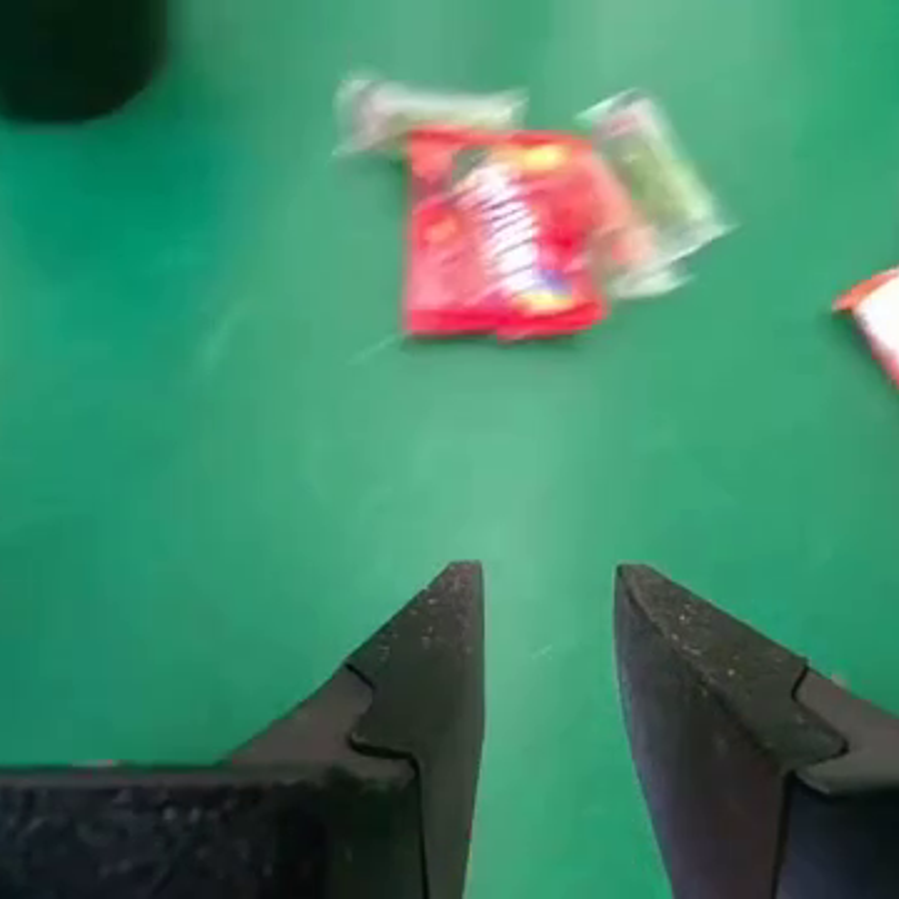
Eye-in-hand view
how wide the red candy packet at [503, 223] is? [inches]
Around 2.9 inches, I'd say.
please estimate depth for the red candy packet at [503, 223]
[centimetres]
That's 32.4 centimetres.
